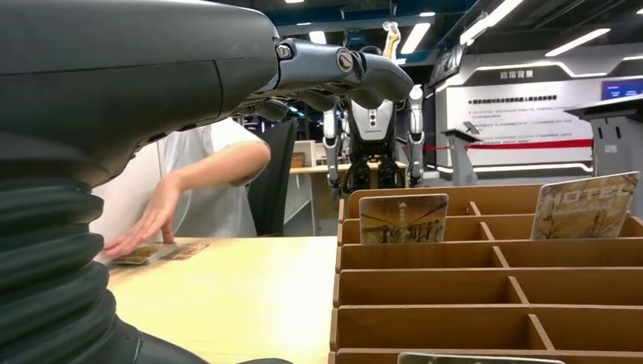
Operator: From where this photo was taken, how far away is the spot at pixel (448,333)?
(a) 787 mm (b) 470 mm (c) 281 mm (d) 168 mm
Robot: d
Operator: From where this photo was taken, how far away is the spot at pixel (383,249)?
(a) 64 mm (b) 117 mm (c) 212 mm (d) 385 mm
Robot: c
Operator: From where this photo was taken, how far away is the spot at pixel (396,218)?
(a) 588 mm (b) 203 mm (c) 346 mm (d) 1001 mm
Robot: b
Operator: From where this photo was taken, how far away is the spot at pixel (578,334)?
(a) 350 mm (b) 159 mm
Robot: b
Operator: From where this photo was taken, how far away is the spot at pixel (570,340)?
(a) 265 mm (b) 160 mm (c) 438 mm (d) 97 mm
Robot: b
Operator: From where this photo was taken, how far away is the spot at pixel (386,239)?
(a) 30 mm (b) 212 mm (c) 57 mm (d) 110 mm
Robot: b
